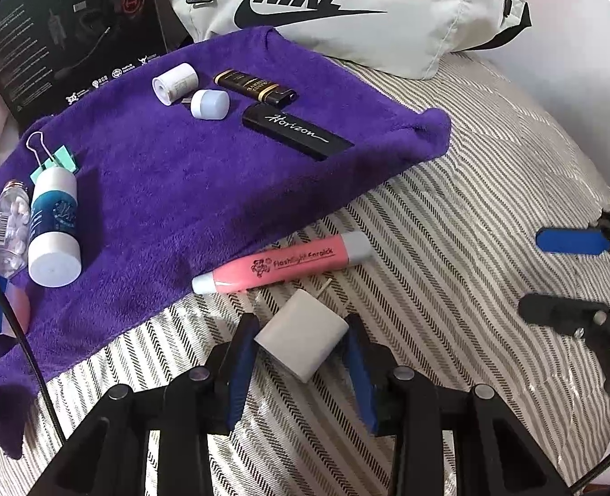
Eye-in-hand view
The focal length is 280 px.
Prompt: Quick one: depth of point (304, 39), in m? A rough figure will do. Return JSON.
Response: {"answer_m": 0.22}

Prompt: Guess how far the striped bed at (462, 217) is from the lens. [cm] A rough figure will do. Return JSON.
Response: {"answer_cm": 16}

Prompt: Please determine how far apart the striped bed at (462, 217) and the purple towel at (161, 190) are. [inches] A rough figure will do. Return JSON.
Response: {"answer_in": 8}

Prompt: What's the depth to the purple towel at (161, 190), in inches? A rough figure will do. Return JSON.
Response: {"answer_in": 6}

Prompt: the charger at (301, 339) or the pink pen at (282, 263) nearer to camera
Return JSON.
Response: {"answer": "charger"}

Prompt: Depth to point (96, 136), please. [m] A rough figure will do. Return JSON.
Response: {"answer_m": 0.18}

